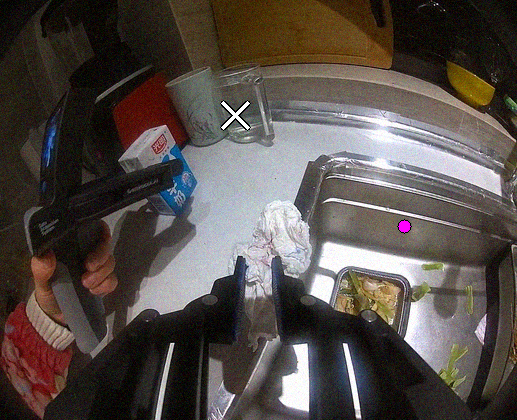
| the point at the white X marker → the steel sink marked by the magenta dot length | 35.3cm |
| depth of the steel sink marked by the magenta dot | 28.1cm |
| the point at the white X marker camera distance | 31.2cm |
